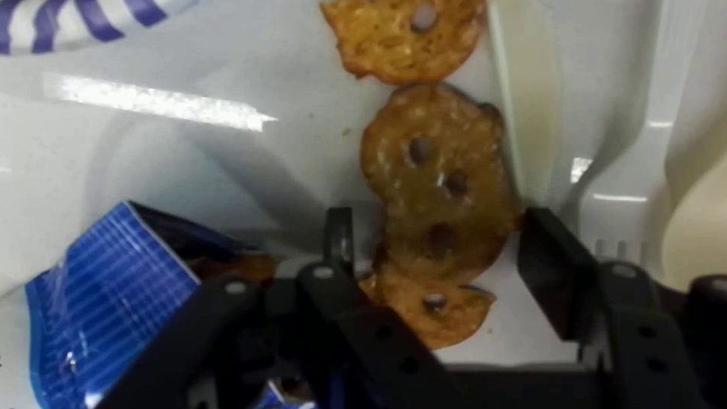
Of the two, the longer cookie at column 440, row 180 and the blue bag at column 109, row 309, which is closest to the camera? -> The blue bag is in front.
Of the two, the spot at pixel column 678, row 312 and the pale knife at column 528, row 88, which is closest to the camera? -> The spot at pixel column 678, row 312 is in front.
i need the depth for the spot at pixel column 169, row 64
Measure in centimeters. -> Approximately 15.3 centimeters.
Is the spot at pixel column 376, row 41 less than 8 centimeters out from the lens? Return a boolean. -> false
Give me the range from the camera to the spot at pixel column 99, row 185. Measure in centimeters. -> Roughly 16.5 centimeters from the viewpoint.
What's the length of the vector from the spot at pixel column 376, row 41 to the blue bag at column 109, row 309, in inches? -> Looks like 3.7 inches.
